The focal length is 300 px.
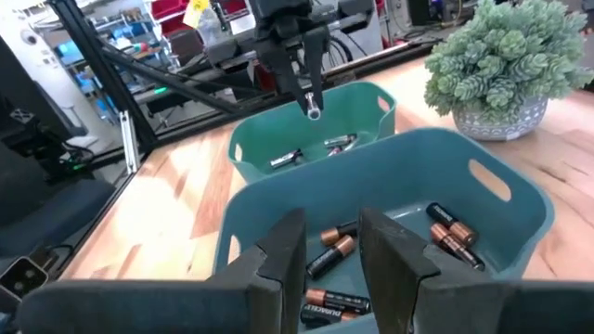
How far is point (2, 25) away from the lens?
246.3 cm

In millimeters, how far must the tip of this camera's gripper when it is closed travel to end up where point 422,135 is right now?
189

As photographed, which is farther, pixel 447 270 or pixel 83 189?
pixel 83 189

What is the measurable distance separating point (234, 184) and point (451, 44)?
33.7cm

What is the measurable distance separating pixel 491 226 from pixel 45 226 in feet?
5.75

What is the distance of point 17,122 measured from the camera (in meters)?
0.65

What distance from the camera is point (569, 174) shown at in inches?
10.93

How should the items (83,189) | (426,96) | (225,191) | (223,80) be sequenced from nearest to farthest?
(426,96)
(225,191)
(223,80)
(83,189)

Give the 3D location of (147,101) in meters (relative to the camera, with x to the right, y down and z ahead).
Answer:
(-0.518, -0.233, 1.014)

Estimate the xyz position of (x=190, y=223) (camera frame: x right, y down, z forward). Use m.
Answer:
(-0.147, 0.071, 0.406)

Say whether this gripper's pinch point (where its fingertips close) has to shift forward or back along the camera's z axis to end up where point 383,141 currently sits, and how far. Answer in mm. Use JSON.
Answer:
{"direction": "forward", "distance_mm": 160}

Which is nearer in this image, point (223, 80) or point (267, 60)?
point (267, 60)

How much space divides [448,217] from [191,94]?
609mm

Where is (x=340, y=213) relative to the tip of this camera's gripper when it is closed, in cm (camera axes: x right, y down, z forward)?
(2.8, 2.4, 18.5)

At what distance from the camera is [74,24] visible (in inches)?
22.70

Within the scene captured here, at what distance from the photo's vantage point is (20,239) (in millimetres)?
1315

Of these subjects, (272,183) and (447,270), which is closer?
(447,270)

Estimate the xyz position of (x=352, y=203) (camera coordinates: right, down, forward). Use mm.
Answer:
(50, 32, 290)

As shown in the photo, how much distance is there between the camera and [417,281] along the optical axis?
61 mm

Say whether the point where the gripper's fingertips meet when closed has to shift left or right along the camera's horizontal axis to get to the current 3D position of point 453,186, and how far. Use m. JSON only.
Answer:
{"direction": "right", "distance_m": 0.120}

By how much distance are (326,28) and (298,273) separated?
290mm

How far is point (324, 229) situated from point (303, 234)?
0.22m

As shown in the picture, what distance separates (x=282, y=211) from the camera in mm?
288

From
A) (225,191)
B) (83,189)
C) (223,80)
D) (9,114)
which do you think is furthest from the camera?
(83,189)

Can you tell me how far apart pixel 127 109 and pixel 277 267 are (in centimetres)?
74.4

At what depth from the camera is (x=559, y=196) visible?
26.1 cm

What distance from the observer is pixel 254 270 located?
0.204ft
